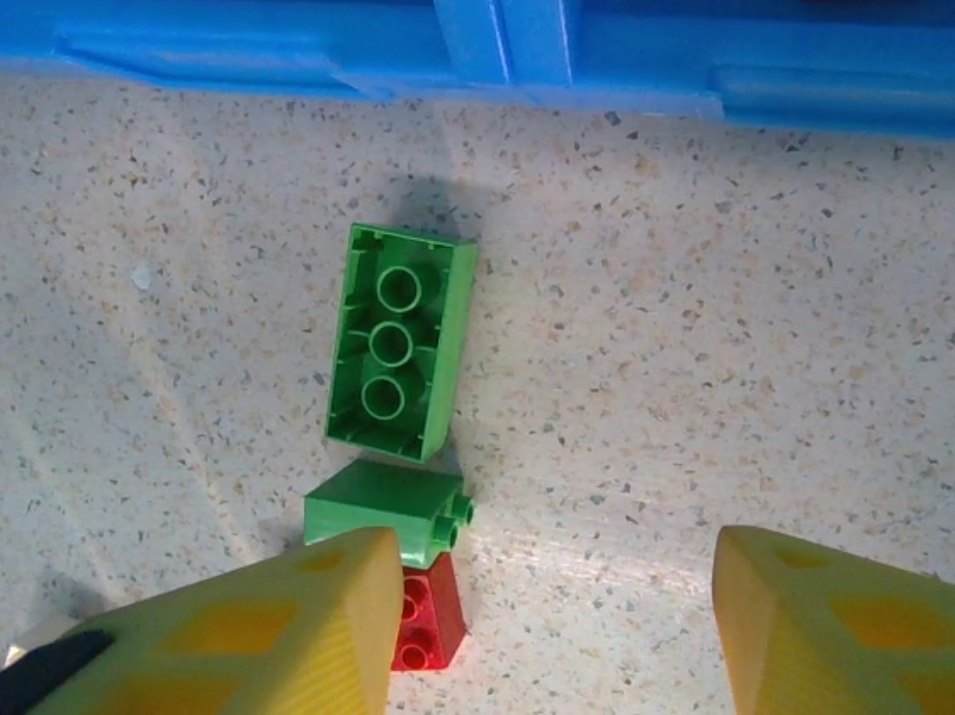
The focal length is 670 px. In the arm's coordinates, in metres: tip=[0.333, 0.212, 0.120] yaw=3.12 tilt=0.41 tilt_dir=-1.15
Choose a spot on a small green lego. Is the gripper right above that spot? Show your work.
Small green lego: pixel (386, 508)
Spot straight below the gripper: (621, 398)
Gap right in the image ≈ -0.063 m
Gap up in the image ≈ -0.027 m
Image right, in the arm's axes = (cos(yaw), sin(yaw)) = (cos(3.12), sin(3.12)) = (-1.000, 0.022)
Image up, in the arm's axes = (-sin(yaw), cos(yaw)) = (-0.022, -1.000)
Move = gap right · image right + gap up · image up = -0.063 · (-1.000, 0.022) + (-0.027) · (-0.022, -1.000) = (0.064, 0.026) m
Goal = tip + move = (0.333, 0.212) + (0.064, 0.026) = (0.397, 0.238) m
Length of the move = √(0.064² + 0.026²) = 0.069 m
Lined up (within 0.02 m)? 0.069 ≥ 0.02, so no
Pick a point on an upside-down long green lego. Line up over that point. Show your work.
Upside-down long green lego: pixel (400, 342)
Spot straight below the gripper: (621, 398)
Gap right in the image ≈ -0.063 m
Gap up in the image ≈ 0.018 m
Image right, in the arm's axes = (cos(yaw), sin(yaw)) = (cos(3.12), sin(3.12)) = (-1.000, 0.022)
Image up, in the arm's axes = (-sin(yaw), cos(yaw)) = (-0.022, -1.000)
Move = gap right · image right + gap up · image up = -0.063 · (-1.000, 0.022) + 0.018 · (-0.022, -1.000) = (0.063, -0.019) m
Goal = tip + move = (0.333, 0.212) + (0.063, -0.019) = (0.396, 0.193) m
Length of the move = √(0.063² + (-0.019)²) = 0.066 m
Already lined up (within 0.02 m)? 0.066 ≥ 0.02, so no
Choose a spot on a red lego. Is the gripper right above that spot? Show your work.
Red lego: pixel (427, 615)
Spot straight below the gripper: (621, 398)
Gap right in the image ≈ -0.057 m
Gap up in the image ≈ -0.064 m
Image right, in the arm's axes = (cos(yaw), sin(yaw)) = (cos(3.12), sin(3.12)) = (-1.000, 0.022)
Image up, in the arm's axes = (-sin(yaw), cos(yaw)) = (-0.022, -1.000)
Move = gap right · image right + gap up · image up = -0.057 · (-1.000, 0.022) + (-0.064) · (-0.022, -1.000) = (0.058, 0.063) m
Goal = tip + move = (0.333, 0.212) + (0.058, 0.063) = (0.391, 0.275) m
Length of the move = √(0.058² + 0.063²) = 0.086 m
Lined up (within 0.02 m)? 0.086 ≥ 0.02, so no
